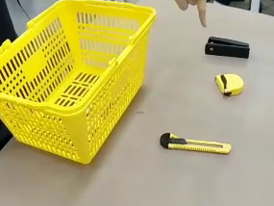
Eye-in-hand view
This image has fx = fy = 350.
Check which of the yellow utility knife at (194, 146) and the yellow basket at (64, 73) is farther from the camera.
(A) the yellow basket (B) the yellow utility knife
A

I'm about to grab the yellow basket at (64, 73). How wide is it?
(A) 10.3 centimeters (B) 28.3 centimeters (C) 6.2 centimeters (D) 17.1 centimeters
B

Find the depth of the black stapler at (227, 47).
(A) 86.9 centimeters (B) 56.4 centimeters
A

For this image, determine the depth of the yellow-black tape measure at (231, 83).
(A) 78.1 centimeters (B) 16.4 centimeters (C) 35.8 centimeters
A

